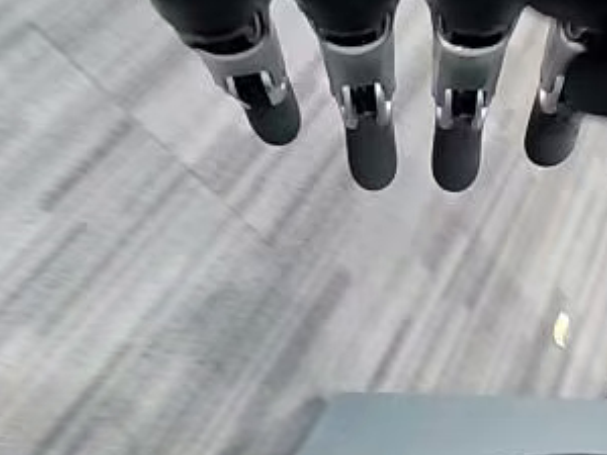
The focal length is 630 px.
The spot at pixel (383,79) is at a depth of 6.3 in.
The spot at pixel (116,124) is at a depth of 23.9 in.
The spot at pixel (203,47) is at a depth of 5.4 in.
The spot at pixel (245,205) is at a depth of 25.8 in.
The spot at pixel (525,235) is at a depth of 34.7 in.
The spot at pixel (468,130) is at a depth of 7.0 in.
